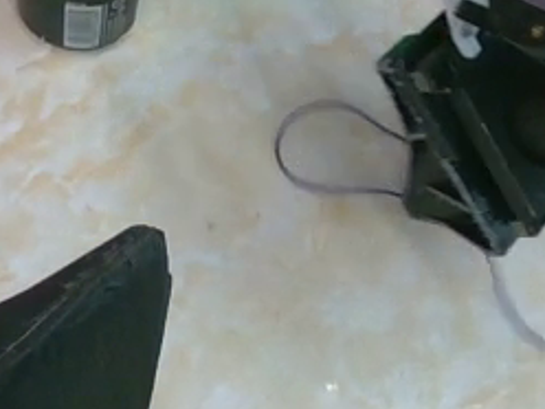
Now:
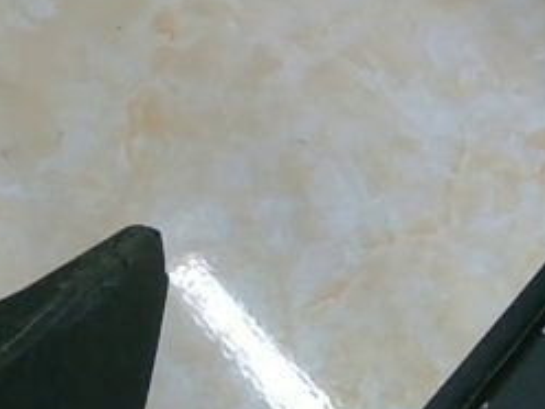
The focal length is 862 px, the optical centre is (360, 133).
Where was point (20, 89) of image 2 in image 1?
[231, 171]
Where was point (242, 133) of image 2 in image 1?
[416, 236]
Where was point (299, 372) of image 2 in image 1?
out of view
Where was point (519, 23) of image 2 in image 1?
out of view
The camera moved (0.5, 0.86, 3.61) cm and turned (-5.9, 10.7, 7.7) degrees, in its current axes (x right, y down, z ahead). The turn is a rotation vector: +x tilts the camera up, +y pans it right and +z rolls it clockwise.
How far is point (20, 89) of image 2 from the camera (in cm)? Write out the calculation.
In image 1: (231, 171)
Lens distortion: small
Corrected for the turn = (231, 171) rotated by (5.9, -10.7, -7.7) degrees = (61, 111)
Disparity in x = 61 - 20 = 41 px
Pixels from centre = 61 - 360 = -299 px
Depth = (focal length * move right - pixels from centre * move ahead) / disparity = (862 * 0.5 - (-299) * 3.61) / 41 = (431 - (-1079.39)) / 41 = 1510.39 / 41 = 36.8 cm
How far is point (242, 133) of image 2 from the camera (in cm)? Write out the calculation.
In image 1: (416, 236)
Lens distortion: small
Corrected for the turn = (416, 236) rotated by (5.9, -10.7, -7.7) degrees = (262, 149)
Disparity in x = 262 - 242 = 20 px
Pixels from centre = 262 - 360 = -98 px
Depth = (focal length * move right - pixels from centre * move ahead) / disparity = (862 * 0.5 - (-98) * 3.61) / 20 = (431 - (-353.78)) / 20 = 784.78 / 20 = 39.2 cm
